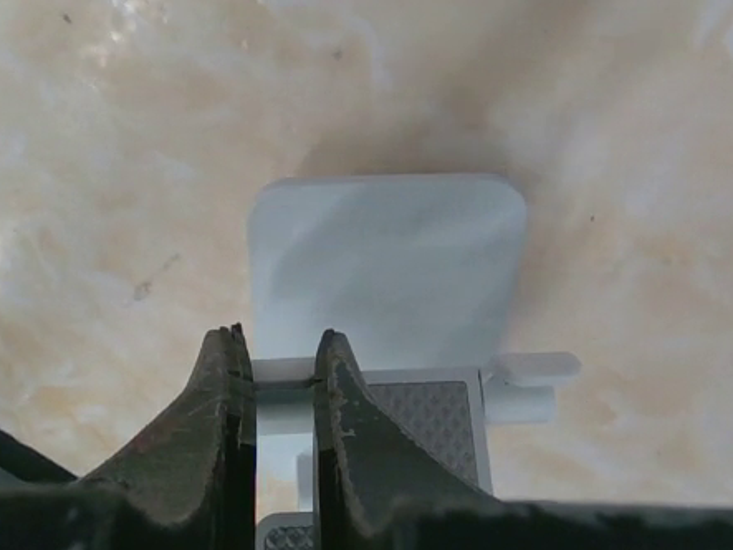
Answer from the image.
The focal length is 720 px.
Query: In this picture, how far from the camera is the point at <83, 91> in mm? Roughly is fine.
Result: 184 mm.
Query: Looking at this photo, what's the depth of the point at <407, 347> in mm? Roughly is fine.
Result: 209 mm.
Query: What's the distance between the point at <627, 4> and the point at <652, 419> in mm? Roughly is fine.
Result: 126 mm.
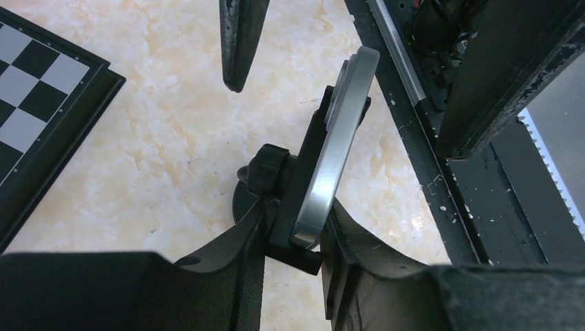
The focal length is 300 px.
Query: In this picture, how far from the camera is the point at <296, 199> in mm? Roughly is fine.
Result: 115 mm.
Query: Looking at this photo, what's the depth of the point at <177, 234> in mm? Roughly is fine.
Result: 321 mm.
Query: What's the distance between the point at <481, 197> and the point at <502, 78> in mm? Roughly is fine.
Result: 319 mm.
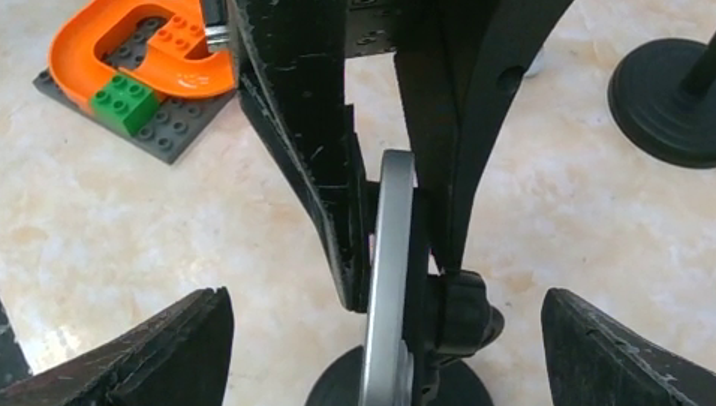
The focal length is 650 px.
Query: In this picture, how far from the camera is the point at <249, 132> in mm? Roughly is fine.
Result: 471 mm.
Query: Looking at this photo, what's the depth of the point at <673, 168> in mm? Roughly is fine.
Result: 449 mm.
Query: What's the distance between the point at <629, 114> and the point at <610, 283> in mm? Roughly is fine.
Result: 131 mm.
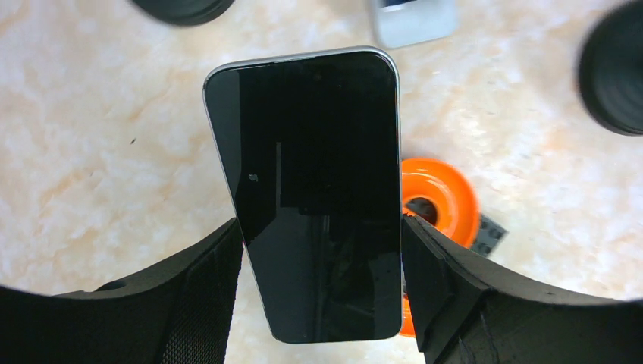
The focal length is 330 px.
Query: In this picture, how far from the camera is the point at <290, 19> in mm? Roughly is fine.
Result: 279 mm.
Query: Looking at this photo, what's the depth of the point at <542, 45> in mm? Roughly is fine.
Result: 277 mm.
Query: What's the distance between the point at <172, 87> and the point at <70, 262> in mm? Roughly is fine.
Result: 193 mm.
